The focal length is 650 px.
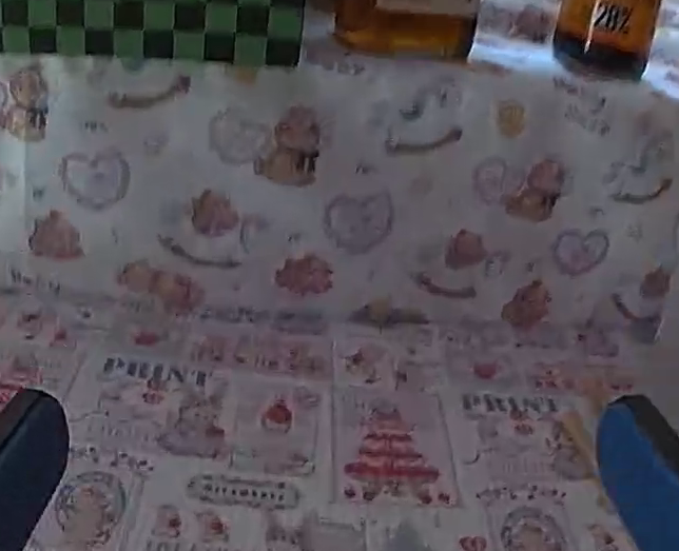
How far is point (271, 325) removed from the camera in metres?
0.352

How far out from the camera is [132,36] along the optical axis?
0.252 meters

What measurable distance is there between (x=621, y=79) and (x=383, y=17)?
14.3 centimetres

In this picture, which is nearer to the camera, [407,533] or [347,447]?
[407,533]

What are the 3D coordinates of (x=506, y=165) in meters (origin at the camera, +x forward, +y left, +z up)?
(0.323, -0.086, 0.055)

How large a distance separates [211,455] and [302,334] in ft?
0.331

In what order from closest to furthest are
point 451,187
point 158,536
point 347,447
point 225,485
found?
point 158,536 → point 225,485 → point 347,447 → point 451,187

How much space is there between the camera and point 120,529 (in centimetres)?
22.4

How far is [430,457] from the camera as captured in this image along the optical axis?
281 millimetres

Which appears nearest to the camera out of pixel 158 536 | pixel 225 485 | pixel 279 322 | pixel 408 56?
pixel 158 536

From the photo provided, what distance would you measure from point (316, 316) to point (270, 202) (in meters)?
0.076

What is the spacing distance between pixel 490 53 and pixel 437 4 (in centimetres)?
5.8

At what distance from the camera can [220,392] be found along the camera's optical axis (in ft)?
0.990

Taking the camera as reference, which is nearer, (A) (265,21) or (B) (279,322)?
(A) (265,21)

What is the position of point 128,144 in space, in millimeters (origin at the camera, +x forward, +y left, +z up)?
(295, 101, 62)

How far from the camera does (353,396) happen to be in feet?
1.024

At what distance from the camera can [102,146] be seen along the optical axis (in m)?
0.294

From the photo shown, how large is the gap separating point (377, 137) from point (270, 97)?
0.183 feet

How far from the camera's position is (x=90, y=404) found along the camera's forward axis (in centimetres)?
27.9

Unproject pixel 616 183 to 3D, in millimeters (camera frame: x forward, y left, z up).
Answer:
(331, -152, 48)

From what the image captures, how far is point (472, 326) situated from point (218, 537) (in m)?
0.201

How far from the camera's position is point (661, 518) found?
0.279ft

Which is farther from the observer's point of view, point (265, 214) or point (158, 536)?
point (265, 214)
